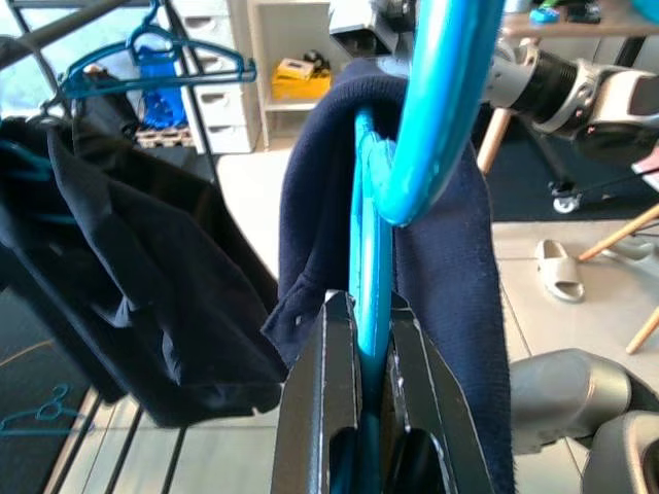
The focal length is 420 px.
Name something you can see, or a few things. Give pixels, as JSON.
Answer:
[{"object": "hanger", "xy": [444, 102]}]

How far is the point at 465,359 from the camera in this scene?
4.39 inches

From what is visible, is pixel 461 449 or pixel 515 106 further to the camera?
pixel 515 106

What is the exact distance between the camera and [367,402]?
0.249 feet

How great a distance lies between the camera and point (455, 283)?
4.87 inches

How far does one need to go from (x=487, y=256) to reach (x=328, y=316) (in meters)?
0.066

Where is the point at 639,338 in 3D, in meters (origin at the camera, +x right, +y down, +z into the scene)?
(0.833, 0.250, 1.170)

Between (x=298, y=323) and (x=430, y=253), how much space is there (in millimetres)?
60

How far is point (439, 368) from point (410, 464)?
0.054ft

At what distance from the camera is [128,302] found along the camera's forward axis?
45.0cm

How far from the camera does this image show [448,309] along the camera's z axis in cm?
12.1

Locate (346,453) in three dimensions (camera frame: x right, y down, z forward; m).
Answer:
(0.002, 0.031, 0.064)

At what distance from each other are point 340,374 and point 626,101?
0.371m

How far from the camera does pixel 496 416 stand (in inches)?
4.10

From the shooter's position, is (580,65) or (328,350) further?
(580,65)

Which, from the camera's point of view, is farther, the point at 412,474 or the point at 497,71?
the point at 497,71

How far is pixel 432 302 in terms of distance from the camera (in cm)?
12.6

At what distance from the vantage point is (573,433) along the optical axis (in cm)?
41.1
